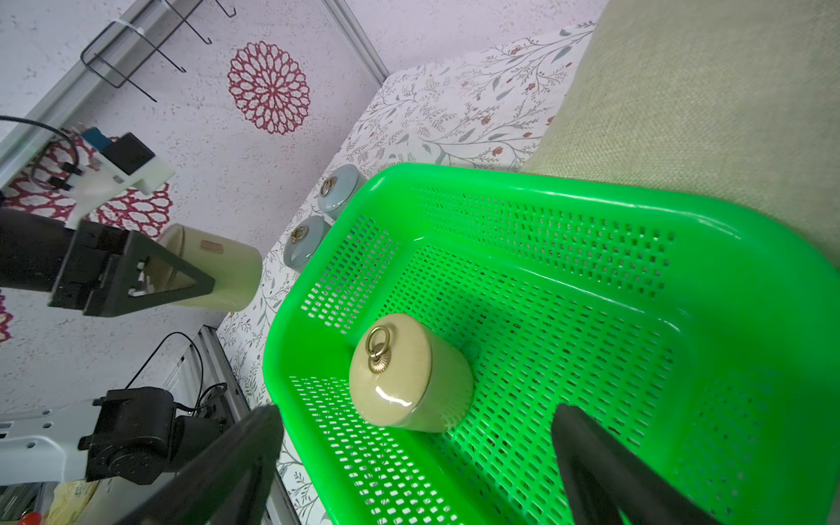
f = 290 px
> Where should a robot be, left or right of the green basket at (x=649, y=307), to push it away from the side edge of the picture it's nearest? Answer in JSON.
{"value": "right"}
> Which side of the image, left or right, is nearer to the green basket at (x=649, y=307)? Answer in JSON.
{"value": "right"}
